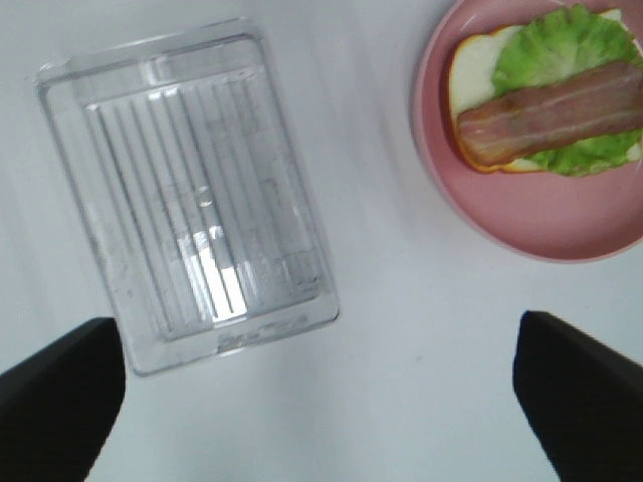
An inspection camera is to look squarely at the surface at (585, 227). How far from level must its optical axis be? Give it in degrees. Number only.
63
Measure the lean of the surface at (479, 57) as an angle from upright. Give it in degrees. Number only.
86
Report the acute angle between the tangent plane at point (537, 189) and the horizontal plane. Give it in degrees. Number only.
1
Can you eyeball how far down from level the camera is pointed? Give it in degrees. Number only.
82
